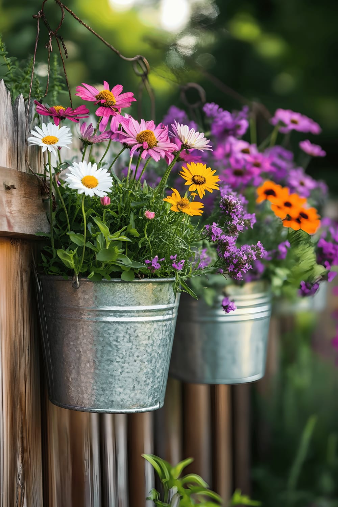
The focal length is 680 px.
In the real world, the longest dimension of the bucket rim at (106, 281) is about 188 millimetres.
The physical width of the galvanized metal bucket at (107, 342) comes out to 213 millimetres.
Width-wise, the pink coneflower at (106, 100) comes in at 75 millimetres.
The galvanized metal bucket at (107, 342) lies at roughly 934 millimetres from the camera.
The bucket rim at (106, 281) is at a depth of 924 millimetres.
